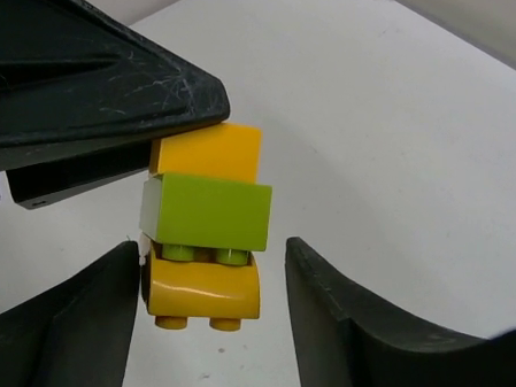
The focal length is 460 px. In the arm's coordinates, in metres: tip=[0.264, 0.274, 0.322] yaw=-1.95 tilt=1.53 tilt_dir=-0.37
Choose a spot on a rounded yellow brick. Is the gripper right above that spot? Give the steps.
Rounded yellow brick: at (205, 288)
Where the gripper would land: (212, 249)
Gap right in the image ≈ 0.001 m
Gap up in the image ≈ -0.022 m
Image right, in the arm's axes = (cos(yaw), sin(yaw)) = (cos(-1.95), sin(-1.95)) = (-0.370, -0.929)
Image up, in the arm's axes = (-sin(yaw), cos(yaw)) = (0.929, -0.370)
Move = gap right × image right + gap up × image up = 0.001 × (-0.370, -0.929) + (-0.022) × (0.929, -0.370) = (-0.021, 0.007) m
Target = tip + move = (0.264, 0.274) + (-0.021, 0.007) = (0.243, 0.281) m
Distance to move = √((-0.021)² + 0.007²) = 0.022 m
Lined up (within 0.02 m)? 0.022 ≥ 0.02, so no
